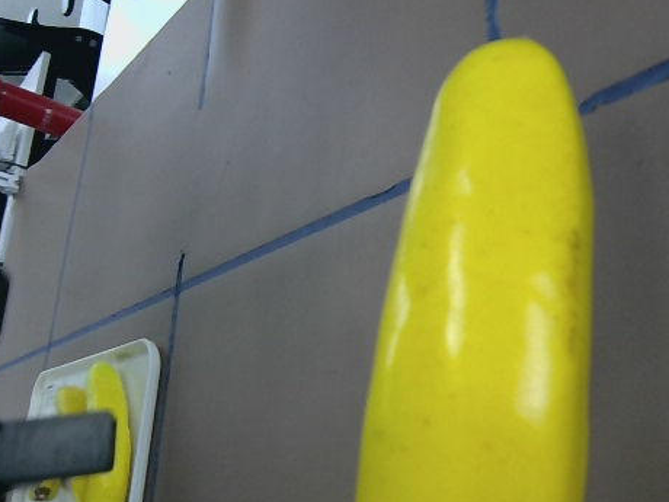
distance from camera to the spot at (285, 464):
0.46m
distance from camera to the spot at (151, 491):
0.61m
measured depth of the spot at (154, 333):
0.70m
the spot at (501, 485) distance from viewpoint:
0.11m
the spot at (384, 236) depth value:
0.44m
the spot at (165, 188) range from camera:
0.78m
